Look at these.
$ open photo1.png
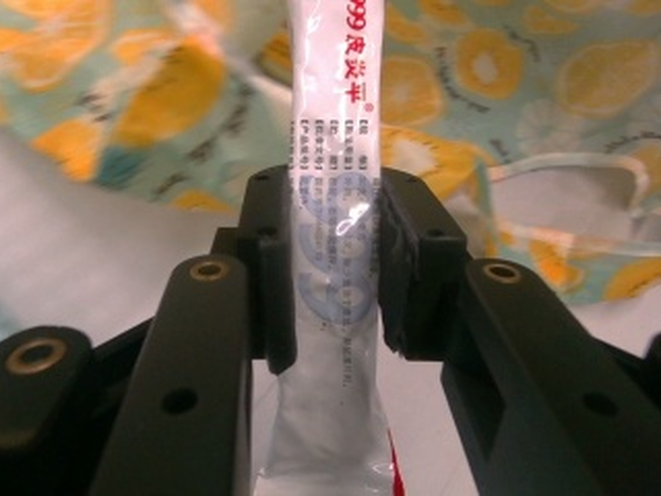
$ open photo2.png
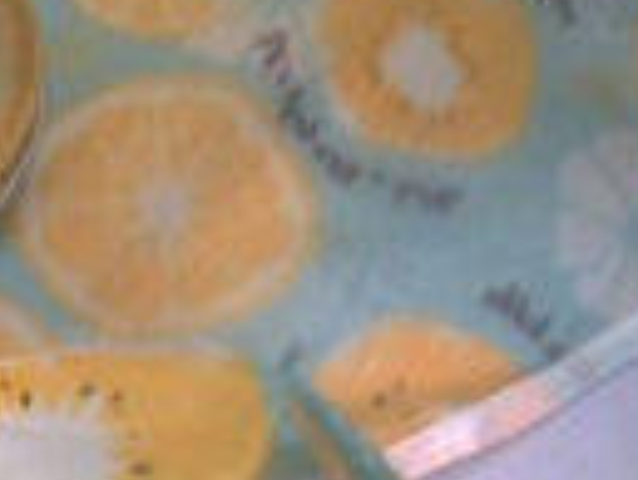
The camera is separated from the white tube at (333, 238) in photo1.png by 9 cm.
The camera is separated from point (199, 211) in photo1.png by 21 cm.
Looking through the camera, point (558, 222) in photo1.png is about 26 cm away.
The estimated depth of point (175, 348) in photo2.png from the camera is 18 cm.
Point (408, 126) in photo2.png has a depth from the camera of 20 cm.
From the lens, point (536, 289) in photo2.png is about 19 cm away.
